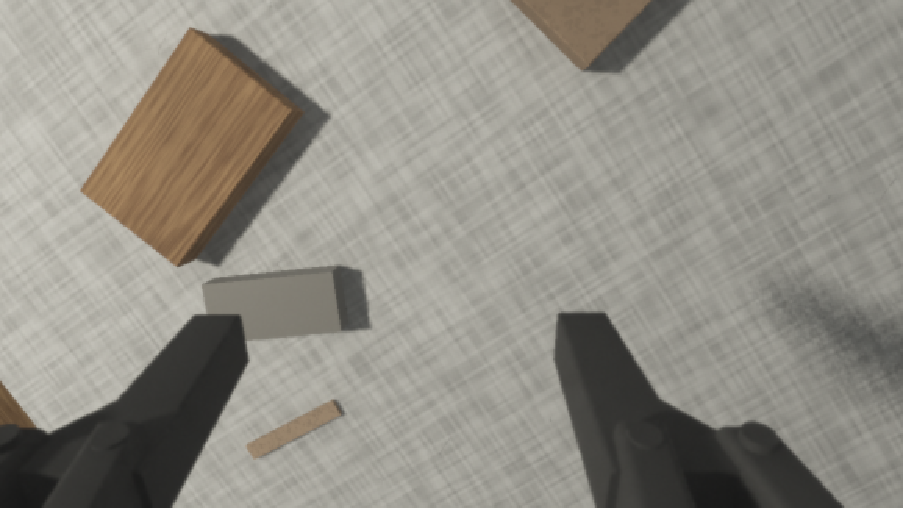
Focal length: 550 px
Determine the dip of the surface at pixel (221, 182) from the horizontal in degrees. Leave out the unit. 0
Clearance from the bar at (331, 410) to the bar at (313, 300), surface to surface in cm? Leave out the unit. 4.6
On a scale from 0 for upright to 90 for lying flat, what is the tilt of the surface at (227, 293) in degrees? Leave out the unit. 90
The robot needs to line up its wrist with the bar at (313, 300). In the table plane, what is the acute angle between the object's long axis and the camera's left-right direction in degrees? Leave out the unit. 7
